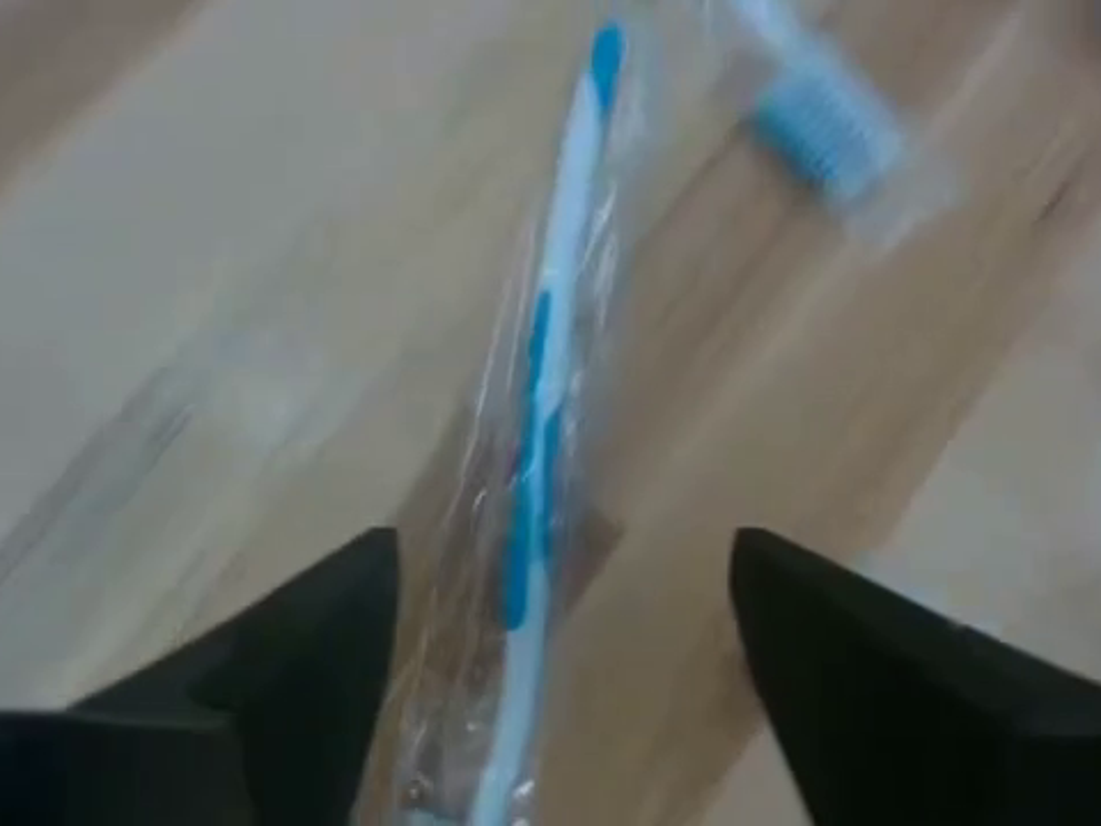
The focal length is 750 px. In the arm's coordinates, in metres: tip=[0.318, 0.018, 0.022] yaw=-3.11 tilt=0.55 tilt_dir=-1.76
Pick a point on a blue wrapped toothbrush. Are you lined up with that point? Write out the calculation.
Blue wrapped toothbrush: pixel (542, 437)
Spot straight below the gripper: (541, 552)
Gap right in the picture ~ 0.000 m
Gap up in the picture ~ 0.022 m
Picture right, in the arm's axes = (cos(yaw), sin(yaw)) = (cos(-3.11), sin(-3.11)) = (-1.000, -0.032)
Picture up, in the arm's axes = (-sin(yaw), cos(yaw)) = (0.032, -1.000)
Move = gap right * picture right + gap up * picture up = 0.000 * (-1.000, -0.032) + 0.022 * (0.032, -1.000) = (0.001, -0.022) m
Goal = tip + move = (0.318, 0.018) + (0.001, -0.022) = (0.319, -0.004) m
Distance to move = sqrt(0.001**2 + (-0.022)**2) = 0.022 m
Lined up (within 0.02 m)? 0.022 >= 0.02, so no
